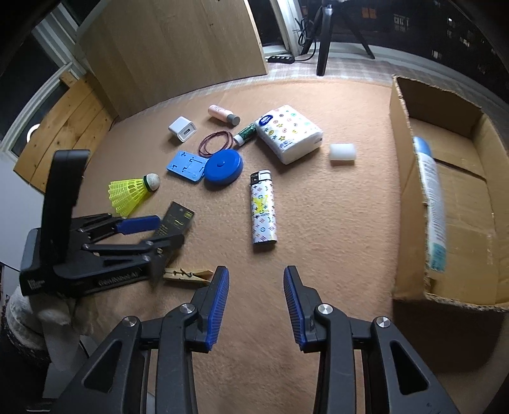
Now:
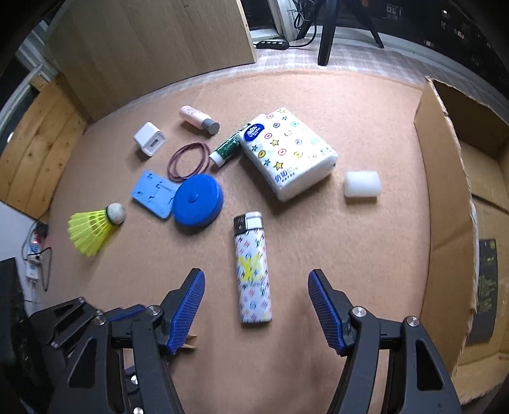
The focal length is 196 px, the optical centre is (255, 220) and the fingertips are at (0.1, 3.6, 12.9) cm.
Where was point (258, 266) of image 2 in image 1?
[267, 203]
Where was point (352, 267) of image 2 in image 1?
[336, 205]
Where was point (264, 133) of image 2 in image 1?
[273, 120]
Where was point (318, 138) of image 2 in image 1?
[310, 122]
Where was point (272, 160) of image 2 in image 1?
[278, 135]
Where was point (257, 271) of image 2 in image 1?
[266, 206]
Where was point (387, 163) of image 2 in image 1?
[364, 141]
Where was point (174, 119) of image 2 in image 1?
[202, 115]
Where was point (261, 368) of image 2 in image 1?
[267, 289]
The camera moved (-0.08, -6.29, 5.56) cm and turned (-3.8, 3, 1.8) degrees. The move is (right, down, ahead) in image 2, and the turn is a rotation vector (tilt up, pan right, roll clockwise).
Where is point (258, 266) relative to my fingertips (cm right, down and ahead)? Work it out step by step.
Same point in image 1: (267, 203)
Lens distortion: small
With the camera's turn undone = (267, 203) rotated by (3.8, -3, -1.8) degrees = (256, 190)
Shift in y = 190 − 266 = -76 px
Pixels from centre = 190 − 220 = -30 px
Depth = (focal length × move down − pixels from centre × move ahead) ÷ shift = (196 × (-6.29) − (-30) × 5.56) ÷ (-76) = (-1232.84 − (-166.8)) ÷ (-76) = -1066.04 ÷ (-76) = 14.0 cm
Right of the camera = (x − centre x) × depth ÷ focal length = (258 − 255) × 14.0 ÷ 196 = 0.2 cm
Down from the camera = (y − centre y) × depth ÷ focal length = (266 − 220) × 14.0 ÷ 196 = 3.3 cm
Offset = (right, down, depth) − fingertips = (0.2, 3.3, 14.0) − (0.1, 3.6, 12.9) = (0.1, -0.3, 1.1) cm
If I closed now, would that point be between the fingertips? maybe
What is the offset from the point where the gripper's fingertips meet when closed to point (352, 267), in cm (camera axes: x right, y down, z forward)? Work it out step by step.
Same point in image 1: (336, 205)
Lens distortion: too large to triangulate
Estimated depth ≈ 12.7 cm
Right of the camera ≈ 7.1 cm
Down from the camera ≈ 3.4 cm
Offset = (right, down, depth) − fingertips = (7.1, 3.4, 12.7) − (0.1, 3.6, 12.9) = (7.0, -0.2, -0.2) cm
If I closed now, would that point be between the fingertips? no
